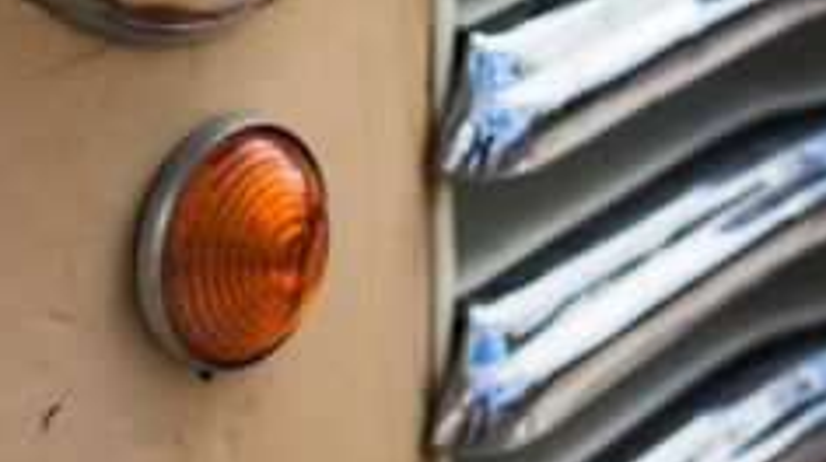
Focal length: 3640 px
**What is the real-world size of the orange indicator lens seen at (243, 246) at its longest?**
7.0cm.

